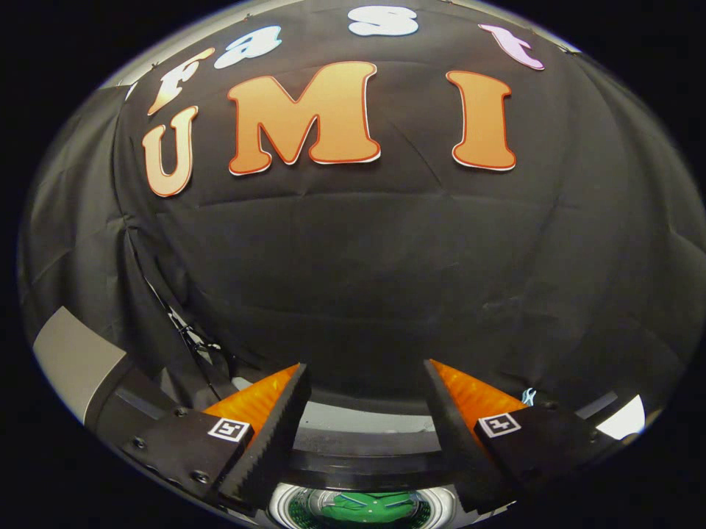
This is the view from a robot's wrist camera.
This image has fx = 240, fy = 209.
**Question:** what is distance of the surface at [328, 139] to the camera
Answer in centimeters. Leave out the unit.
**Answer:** 44.9

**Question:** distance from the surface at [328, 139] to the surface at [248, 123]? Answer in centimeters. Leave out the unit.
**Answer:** 23.1

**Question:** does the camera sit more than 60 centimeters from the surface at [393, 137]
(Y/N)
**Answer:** N.

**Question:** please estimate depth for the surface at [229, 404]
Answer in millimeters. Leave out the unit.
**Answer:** 87

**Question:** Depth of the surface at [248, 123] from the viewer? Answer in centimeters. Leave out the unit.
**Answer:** 44.5

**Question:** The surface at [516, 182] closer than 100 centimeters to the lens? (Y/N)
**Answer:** Y.

